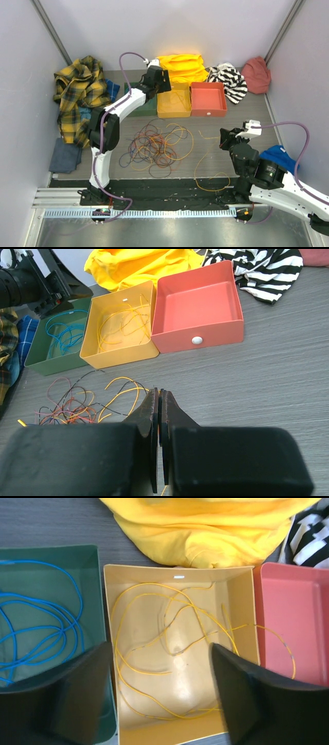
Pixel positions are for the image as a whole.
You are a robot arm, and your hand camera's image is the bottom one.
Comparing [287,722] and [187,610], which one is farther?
[187,610]

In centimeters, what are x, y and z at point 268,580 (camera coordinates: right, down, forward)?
(17.2, -6.9, 33.3)

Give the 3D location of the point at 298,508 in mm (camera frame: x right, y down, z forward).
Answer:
(169, -145, 253)

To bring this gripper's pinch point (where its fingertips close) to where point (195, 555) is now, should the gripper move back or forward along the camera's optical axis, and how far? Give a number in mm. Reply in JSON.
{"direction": "forward", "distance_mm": 74}

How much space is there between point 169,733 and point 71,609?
190mm

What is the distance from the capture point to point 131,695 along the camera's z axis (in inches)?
10.33

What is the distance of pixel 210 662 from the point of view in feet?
0.97

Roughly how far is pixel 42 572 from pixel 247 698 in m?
0.26

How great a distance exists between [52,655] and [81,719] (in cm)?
17.5

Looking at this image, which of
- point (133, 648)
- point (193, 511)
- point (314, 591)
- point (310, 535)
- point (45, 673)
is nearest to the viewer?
point (45, 673)

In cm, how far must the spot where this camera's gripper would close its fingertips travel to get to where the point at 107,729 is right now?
12.7

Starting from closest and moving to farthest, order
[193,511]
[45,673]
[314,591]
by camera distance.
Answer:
[45,673]
[193,511]
[314,591]

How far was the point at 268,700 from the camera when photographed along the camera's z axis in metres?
0.07

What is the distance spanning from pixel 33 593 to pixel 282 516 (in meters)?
0.32

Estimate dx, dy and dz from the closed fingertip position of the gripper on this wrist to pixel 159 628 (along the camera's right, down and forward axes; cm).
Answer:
(-0.4, -1.0, 13.0)

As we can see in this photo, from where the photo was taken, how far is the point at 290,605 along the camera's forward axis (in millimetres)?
344

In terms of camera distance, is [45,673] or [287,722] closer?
[287,722]

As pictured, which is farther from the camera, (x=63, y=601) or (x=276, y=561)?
(x=276, y=561)

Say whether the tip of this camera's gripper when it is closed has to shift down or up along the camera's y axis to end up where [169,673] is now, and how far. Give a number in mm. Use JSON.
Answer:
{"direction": "down", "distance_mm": 52}

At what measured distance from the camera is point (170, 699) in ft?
0.91

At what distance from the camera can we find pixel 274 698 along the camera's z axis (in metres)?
0.06

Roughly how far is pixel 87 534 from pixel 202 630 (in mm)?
204

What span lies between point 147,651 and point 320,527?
0.35 meters

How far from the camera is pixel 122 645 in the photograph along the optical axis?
264 mm

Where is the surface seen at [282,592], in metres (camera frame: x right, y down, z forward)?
(0.199, -0.050, 0.340)

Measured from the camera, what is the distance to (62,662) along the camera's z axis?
241mm

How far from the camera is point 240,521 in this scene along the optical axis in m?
0.25
